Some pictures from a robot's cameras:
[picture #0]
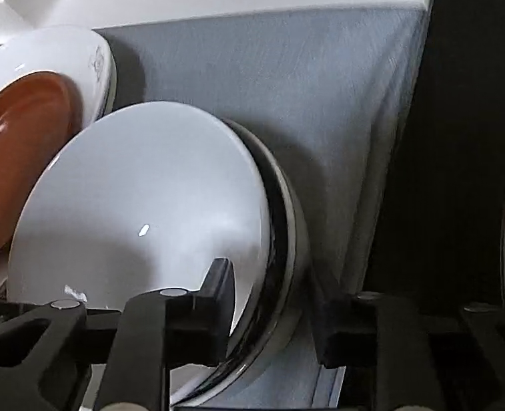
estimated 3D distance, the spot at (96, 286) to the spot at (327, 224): 10.1 centimetres.
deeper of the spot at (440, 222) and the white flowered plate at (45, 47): The white flowered plate at (45, 47).
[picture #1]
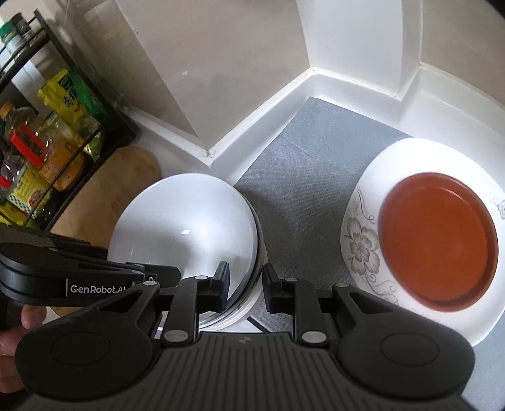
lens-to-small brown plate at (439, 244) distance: 18.2 centimetres.
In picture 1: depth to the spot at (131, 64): 21.4 centimetres.
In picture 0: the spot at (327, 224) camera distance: 21.6 centimetres.
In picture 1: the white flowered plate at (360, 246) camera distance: 19.7 centimetres.
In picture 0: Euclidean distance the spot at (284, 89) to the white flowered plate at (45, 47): 19.4 centimetres.
